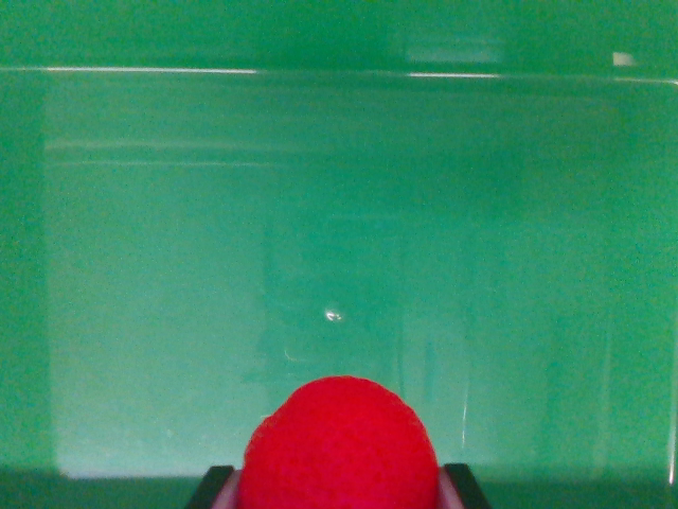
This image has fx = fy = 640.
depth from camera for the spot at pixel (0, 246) Roughly 0.211 m
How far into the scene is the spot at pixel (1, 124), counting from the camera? Roughly 0.206 m
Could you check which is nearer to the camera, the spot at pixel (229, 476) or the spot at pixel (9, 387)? The spot at pixel (229, 476)
